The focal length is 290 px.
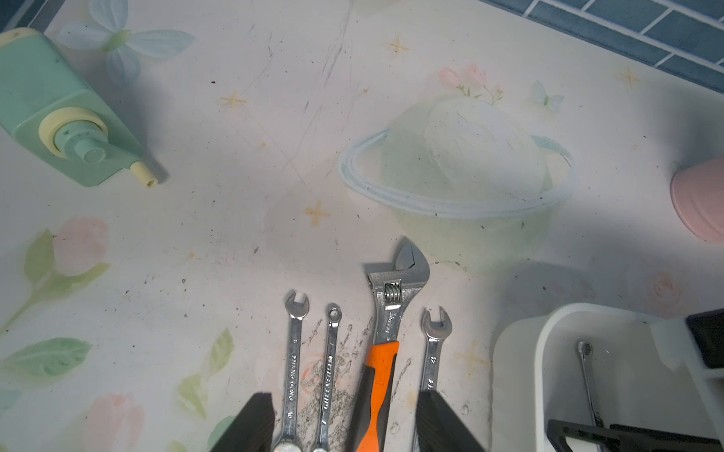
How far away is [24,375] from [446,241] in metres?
0.35

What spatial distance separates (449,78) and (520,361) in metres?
0.29

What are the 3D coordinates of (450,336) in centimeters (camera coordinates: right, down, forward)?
(7.9, 9.4, 26.5)

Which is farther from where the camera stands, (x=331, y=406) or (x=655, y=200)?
(x=655, y=200)

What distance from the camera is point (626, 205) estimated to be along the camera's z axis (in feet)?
1.16

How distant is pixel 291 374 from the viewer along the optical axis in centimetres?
22.4

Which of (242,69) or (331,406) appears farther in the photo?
(242,69)

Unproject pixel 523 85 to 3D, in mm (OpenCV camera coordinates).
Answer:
(199, -162, 372)

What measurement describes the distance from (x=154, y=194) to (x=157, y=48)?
14.6 cm

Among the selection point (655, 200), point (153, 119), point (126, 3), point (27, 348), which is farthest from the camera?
point (655, 200)

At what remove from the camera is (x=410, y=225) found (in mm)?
285

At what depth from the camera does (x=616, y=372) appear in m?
0.29

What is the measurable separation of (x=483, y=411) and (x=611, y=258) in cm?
21.5

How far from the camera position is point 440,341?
255 mm

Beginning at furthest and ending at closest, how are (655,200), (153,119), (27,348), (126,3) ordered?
(655,200) > (126,3) > (153,119) > (27,348)

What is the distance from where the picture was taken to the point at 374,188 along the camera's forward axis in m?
0.29

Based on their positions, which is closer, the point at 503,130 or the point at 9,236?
the point at 9,236

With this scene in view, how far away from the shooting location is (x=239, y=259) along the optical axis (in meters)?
0.24

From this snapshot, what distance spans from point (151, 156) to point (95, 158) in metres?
0.06

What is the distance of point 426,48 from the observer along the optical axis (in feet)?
1.17

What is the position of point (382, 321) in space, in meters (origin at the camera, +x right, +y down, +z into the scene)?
(0.017, 0.077, 0.245)

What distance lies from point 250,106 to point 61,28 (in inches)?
7.40

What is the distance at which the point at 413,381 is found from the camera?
247 millimetres
